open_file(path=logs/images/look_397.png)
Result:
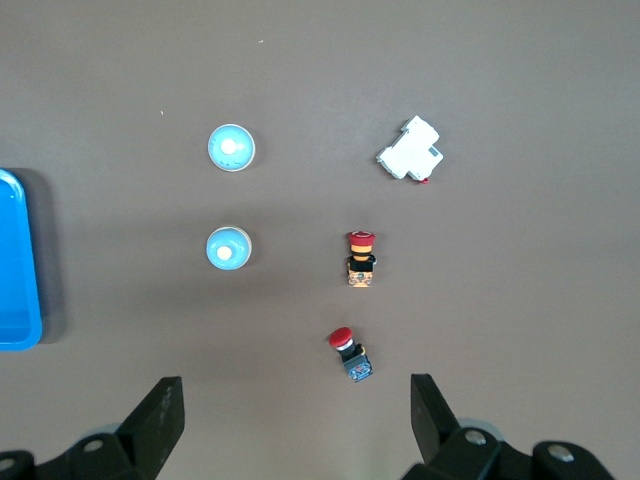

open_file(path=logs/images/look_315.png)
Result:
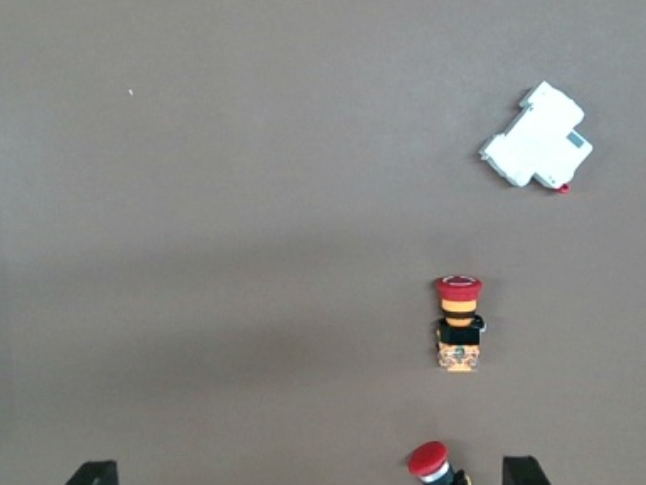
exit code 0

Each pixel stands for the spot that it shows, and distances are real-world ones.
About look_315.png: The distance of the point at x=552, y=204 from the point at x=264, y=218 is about 24.8cm.
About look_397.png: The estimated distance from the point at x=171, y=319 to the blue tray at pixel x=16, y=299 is 23.1cm.
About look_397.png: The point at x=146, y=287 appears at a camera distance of 57.8cm.
